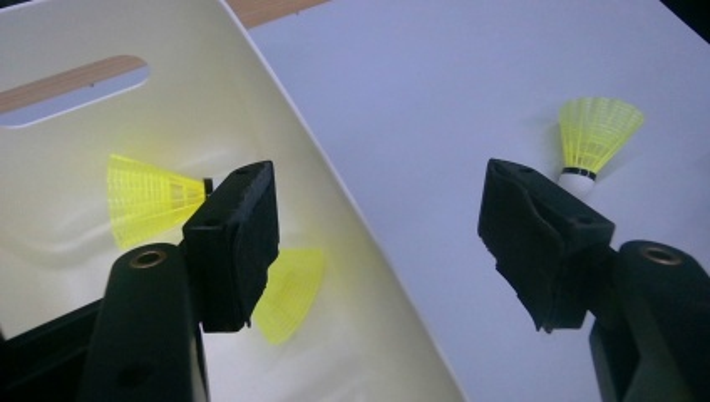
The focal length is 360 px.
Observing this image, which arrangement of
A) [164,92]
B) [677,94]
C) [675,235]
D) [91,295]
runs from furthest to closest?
[677,94] > [675,235] > [91,295] > [164,92]

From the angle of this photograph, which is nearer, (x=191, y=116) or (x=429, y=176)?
(x=191, y=116)

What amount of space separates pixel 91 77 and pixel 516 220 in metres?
0.368

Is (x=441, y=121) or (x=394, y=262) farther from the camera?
(x=441, y=121)

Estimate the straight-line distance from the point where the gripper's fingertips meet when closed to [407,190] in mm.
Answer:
206

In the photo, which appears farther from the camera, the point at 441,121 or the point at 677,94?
the point at 677,94

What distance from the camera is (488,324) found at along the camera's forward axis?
27.6 centimetres

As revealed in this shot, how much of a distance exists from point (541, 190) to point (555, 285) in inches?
0.88

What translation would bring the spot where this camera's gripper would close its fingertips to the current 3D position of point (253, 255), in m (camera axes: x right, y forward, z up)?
(-0.029, -0.022, -0.017)

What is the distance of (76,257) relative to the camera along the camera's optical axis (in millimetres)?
256

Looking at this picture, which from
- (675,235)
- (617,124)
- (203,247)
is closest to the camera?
(203,247)

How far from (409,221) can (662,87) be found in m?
0.329

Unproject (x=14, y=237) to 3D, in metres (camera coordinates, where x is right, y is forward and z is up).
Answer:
(-0.221, 0.234, -0.023)

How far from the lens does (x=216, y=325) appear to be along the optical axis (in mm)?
80

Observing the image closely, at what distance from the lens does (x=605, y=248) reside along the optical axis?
0.241 feet

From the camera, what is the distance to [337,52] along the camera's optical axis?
355mm

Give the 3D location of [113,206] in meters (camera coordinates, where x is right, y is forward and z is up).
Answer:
(-0.148, 0.220, -0.003)

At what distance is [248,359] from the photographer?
0.244m

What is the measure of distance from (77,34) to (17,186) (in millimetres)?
111

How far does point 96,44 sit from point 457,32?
328 mm

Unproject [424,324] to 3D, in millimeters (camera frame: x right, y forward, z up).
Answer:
(24, 124, -42)

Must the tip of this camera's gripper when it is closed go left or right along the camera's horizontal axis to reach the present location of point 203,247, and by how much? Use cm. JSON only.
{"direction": "left", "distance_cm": 3.6}

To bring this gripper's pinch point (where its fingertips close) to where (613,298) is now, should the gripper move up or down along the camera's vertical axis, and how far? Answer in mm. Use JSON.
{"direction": "down", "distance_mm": 23}

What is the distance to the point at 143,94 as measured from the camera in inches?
8.73

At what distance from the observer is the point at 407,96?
346 mm

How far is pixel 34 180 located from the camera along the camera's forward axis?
0.225m

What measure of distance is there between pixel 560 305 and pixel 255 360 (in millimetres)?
217
